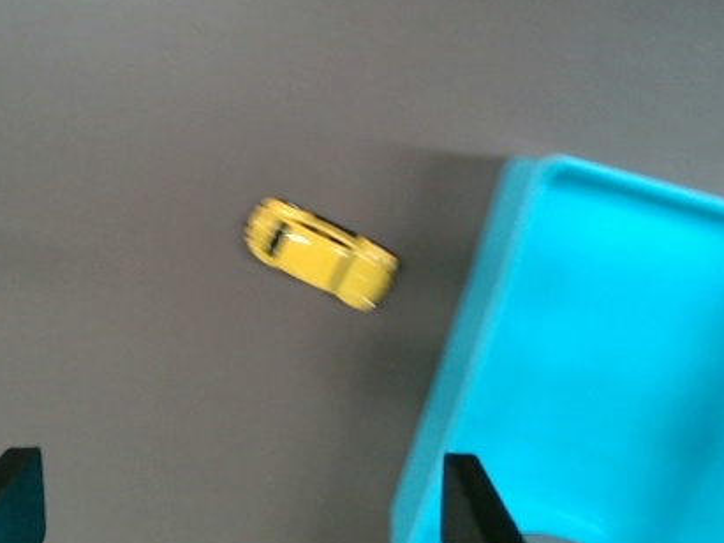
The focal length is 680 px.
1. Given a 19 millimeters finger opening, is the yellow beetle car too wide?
Yes
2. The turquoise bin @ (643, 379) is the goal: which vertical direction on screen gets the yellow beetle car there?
down
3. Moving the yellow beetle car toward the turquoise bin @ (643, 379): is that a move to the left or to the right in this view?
right
